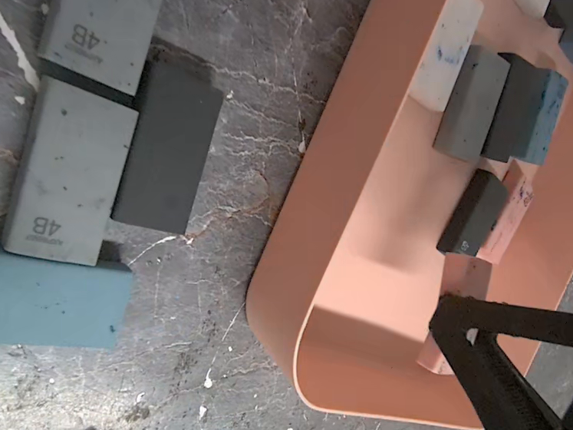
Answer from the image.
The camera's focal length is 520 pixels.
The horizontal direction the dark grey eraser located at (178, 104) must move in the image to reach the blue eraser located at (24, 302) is left.
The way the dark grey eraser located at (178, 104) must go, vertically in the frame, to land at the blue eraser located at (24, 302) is down.
